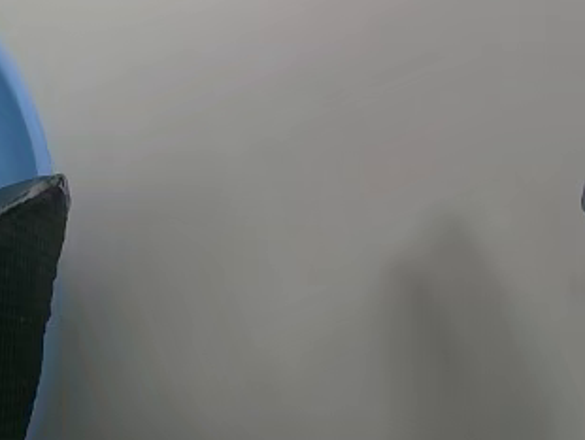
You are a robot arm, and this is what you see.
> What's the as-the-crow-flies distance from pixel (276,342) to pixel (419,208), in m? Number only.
0.035
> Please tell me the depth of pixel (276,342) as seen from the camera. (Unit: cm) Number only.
12.3
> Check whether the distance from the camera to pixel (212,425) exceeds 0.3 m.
nope
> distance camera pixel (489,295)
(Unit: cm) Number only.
12.2
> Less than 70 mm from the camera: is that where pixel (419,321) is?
nope
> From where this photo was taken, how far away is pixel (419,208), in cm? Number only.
13.3
